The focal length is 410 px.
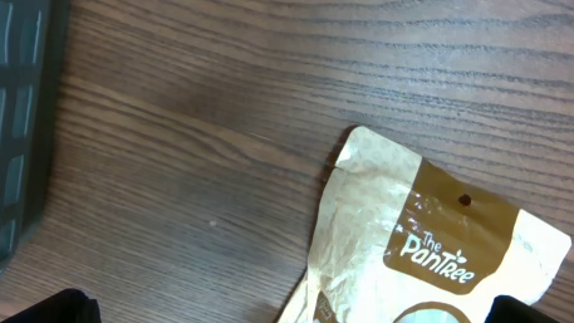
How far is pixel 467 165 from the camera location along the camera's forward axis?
0.243 metres

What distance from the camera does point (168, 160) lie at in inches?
9.93

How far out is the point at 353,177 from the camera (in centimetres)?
22.9

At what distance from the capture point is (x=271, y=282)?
0.871ft

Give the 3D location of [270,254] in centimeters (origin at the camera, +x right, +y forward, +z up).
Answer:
(-1.0, 26.1, -6.0)

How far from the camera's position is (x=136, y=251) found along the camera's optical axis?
26.6 centimetres

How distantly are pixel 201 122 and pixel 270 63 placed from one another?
2.14 inches

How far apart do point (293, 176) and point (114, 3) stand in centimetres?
14.5

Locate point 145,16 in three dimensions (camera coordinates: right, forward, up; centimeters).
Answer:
(-8.2, 23.6, 8.3)

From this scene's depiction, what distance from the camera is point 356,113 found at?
0.789 feet

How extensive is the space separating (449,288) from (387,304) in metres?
0.040

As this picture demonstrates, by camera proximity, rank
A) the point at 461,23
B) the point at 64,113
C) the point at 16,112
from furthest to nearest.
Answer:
the point at 64,113, the point at 461,23, the point at 16,112

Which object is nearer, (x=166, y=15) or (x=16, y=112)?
(x=16, y=112)

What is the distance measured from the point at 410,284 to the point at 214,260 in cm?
12.2

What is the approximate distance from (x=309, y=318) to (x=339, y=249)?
0.173 ft

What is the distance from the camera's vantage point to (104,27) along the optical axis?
23.8 centimetres

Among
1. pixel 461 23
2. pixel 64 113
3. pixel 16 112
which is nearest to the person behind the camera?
pixel 16 112

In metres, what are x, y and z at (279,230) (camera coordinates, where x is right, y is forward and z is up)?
(-0.005, 0.258, -0.044)

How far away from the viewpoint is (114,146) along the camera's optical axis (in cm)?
25.2

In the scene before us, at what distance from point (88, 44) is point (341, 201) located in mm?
174

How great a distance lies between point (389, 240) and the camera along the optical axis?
8.74 inches

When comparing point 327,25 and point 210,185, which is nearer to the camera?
point 327,25

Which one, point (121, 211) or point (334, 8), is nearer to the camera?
point (334, 8)
